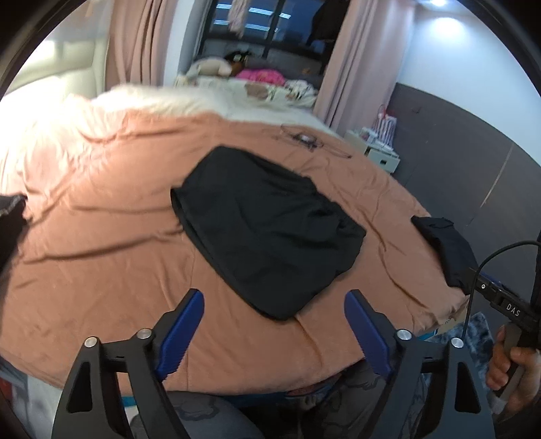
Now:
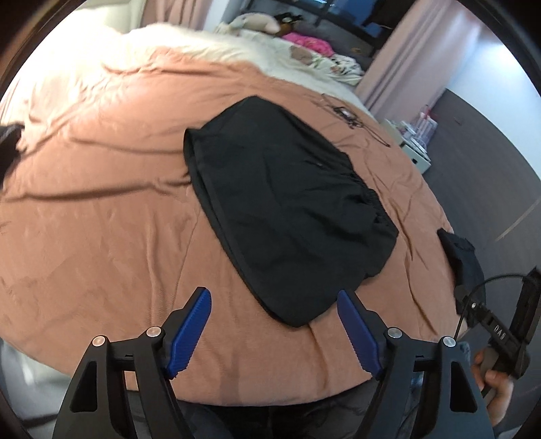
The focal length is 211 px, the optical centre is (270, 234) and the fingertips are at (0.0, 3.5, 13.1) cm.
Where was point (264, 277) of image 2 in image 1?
[252, 287]
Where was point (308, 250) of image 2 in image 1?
[283, 261]
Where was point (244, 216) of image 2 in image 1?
[229, 247]
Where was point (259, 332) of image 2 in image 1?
[256, 330]
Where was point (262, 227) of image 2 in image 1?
[244, 252]
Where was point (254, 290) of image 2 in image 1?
[246, 298]
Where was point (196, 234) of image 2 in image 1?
[195, 267]
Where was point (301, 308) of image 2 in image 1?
[285, 305]
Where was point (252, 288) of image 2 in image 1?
[244, 297]
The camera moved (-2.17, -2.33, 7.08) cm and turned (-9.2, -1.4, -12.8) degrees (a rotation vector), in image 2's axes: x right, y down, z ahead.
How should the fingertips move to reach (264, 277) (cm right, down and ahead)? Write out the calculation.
Match in image 1: (252, 287)
Lens distortion: small
Without the rotation = (252, 287) rotated by (9.2, 1.4, 12.8) degrees = (250, 248)
Parallax in y = 248 − 277 = -29 px
Pixels from centre = 248 − 234 = 14 px
Depth = (focal length × move down − pixels from centre × move ahead) / parallax = (211 × (-2.33) − 14 × 7.08) / (-29) = (-491.63 − 99.12) / (-29) = -590.75 / (-29) = 20.4 cm
Right of the camera = (x − centre x) × depth / focal length = (264 − 270) × 20.4 / 211 = -0.6 cm
Down from the camera = (y − centre y) × depth / focal length = (277 − 234) × 20.4 / 211 = 4.2 cm
From the fingertips = (right, down, depth) − fingertips = (-0.6, 4.2, 20.4) − (0.0, 3.5, 13.1) = (-0.6, 0.7, 7.3) cm
Would closing now pinch that exact spot? no
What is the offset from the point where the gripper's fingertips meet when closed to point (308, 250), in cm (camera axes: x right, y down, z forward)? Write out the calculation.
Match in image 1: (283, 261)
Lens distortion: too large to triangulate
Depth by eye ≈ 24.1 cm
Right of the camera = (x − centre x) × depth / focal length = (308 − 270) × 24.1 / 211 = 4.3 cm
Down from the camera = (y − centre y) × depth / focal length = (250 − 234) × 24.1 / 211 = 1.8 cm
From the fingertips = (right, down, depth) − fingertips = (4.3, 1.8, 24.1) − (0.0, 3.5, 13.1) = (4.3, -1.7, 11.0) cm
Would closing now pinch that exact spot? no
